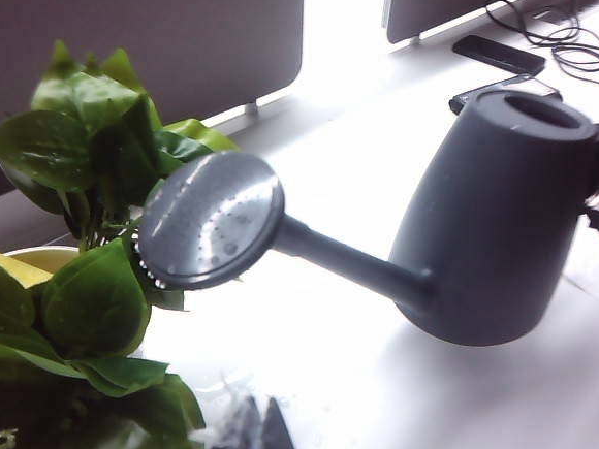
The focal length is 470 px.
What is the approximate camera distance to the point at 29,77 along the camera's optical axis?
490 mm

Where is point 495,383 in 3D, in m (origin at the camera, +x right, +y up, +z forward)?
(0.177, -0.144, 0.423)

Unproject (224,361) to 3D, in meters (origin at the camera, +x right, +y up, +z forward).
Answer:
(-0.070, -0.128, 0.437)

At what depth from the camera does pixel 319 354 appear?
0.443 metres

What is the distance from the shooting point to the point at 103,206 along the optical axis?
298 mm

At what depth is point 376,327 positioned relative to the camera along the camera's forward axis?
18.27 inches

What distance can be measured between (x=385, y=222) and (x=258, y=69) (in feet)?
0.994

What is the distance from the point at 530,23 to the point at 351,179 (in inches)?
27.74

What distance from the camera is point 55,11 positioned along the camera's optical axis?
47.3 cm

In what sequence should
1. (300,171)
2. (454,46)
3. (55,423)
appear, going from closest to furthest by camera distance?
(55,423) < (300,171) < (454,46)

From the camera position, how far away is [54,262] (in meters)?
0.324

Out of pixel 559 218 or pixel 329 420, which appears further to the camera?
pixel 329 420

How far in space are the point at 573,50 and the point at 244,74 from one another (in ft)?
2.264

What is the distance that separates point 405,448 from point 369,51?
0.741m

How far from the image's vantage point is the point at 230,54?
64.2cm

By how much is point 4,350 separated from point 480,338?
324 mm

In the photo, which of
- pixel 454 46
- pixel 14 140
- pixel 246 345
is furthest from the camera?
pixel 454 46

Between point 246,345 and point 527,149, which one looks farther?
point 246,345

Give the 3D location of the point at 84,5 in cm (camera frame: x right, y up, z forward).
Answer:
(-22.1, 22.5, 48.8)

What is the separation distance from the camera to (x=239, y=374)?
0.428 m

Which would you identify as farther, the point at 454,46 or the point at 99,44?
the point at 454,46

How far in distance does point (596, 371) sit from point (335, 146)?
0.420m

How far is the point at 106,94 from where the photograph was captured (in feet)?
0.941
